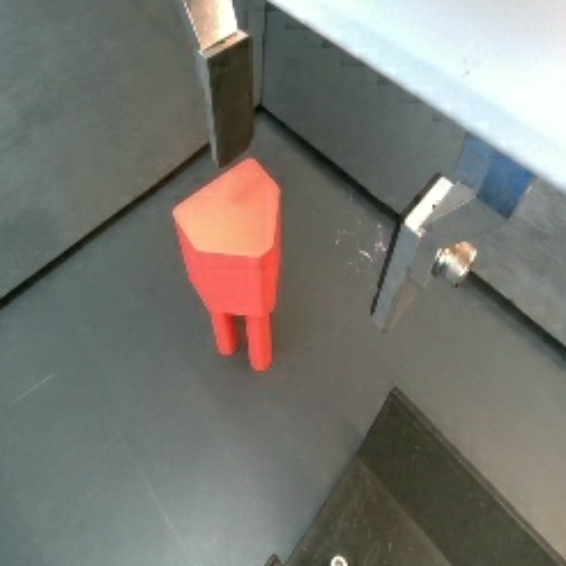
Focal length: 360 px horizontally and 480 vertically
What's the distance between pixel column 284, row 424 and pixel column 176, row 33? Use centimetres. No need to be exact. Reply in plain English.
That's roughly 29cm.

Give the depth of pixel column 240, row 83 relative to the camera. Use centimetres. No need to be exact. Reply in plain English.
Approximately 13cm.

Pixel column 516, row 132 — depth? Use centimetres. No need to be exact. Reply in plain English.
Its depth is about 7cm.

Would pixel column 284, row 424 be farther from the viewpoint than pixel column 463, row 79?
Yep

